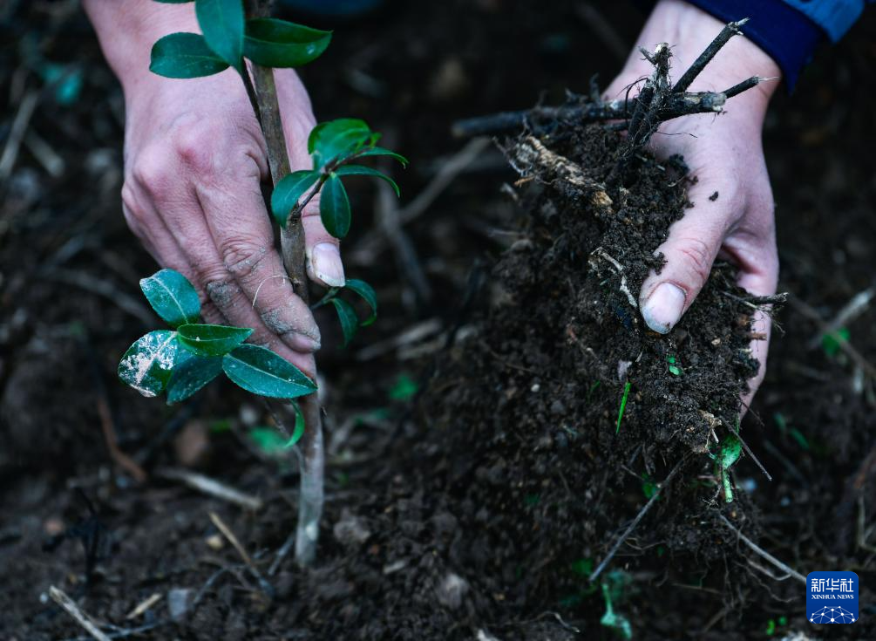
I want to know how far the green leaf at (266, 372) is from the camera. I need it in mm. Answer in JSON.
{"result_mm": 428}

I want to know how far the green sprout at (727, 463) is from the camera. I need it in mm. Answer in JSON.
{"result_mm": 450}

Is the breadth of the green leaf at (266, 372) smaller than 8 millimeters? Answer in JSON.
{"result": false}

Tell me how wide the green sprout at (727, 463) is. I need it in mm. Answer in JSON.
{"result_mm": 9}

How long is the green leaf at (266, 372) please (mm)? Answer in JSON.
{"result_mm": 42}

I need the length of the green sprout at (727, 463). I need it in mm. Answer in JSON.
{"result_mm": 30}

